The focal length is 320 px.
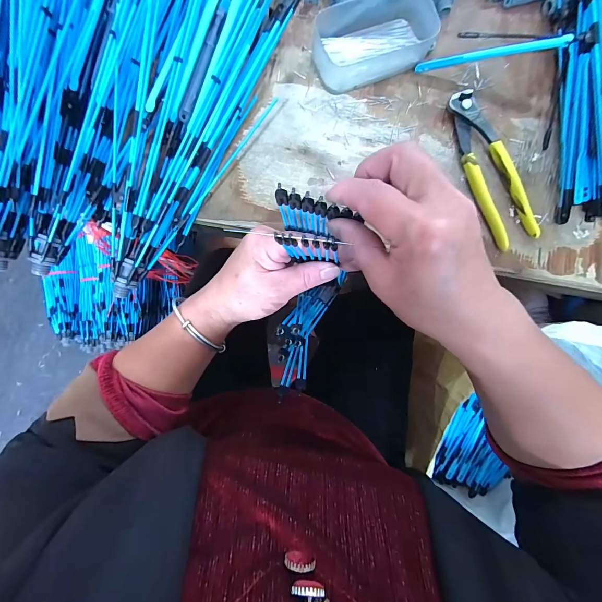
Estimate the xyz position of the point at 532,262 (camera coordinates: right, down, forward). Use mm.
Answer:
(243, -40, 334)

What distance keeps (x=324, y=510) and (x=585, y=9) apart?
50.8 centimetres

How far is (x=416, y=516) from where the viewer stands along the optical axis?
0.195m

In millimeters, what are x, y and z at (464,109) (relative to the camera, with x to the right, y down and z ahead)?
(169, -197, 329)

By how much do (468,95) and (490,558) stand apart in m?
0.395

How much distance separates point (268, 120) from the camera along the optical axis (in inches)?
12.95

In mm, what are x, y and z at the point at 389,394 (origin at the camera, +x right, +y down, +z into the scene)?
(128, 135, 462)

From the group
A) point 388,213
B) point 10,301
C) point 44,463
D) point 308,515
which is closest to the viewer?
point 388,213

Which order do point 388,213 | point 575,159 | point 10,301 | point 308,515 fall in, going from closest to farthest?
point 388,213 < point 308,515 < point 575,159 < point 10,301

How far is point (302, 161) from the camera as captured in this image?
1.073ft

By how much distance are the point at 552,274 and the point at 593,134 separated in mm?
139

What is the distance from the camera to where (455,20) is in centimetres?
35.3

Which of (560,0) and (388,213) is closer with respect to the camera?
(388,213)

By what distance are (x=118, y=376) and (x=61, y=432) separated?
0.060 metres

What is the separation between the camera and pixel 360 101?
1.103ft

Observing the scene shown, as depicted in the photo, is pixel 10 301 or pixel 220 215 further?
pixel 10 301

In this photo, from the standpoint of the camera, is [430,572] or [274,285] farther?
[274,285]

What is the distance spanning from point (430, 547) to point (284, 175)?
0.317 m

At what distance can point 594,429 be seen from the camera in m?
0.210

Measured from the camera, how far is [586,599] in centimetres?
16.0

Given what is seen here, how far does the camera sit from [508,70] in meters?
0.351

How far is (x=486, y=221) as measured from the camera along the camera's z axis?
332 mm

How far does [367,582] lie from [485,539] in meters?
0.094
